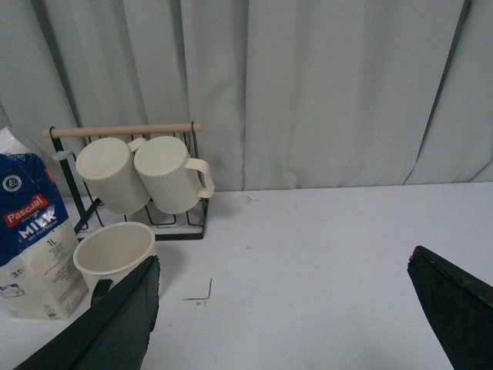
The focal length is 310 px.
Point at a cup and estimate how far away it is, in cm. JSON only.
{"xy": [113, 249], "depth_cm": 41.9}
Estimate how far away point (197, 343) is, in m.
0.351
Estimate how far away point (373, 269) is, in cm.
44.4
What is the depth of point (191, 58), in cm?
45.4
